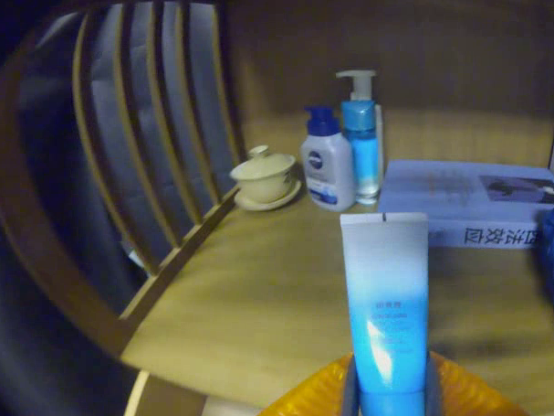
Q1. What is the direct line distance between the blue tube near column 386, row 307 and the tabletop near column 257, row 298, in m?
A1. 0.166 m

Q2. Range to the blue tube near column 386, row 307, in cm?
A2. 10.5 cm

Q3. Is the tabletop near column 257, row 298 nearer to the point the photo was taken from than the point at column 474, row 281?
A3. no

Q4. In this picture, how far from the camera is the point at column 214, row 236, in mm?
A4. 370 mm

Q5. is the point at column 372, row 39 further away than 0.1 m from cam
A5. yes

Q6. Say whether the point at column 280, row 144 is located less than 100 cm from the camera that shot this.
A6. yes

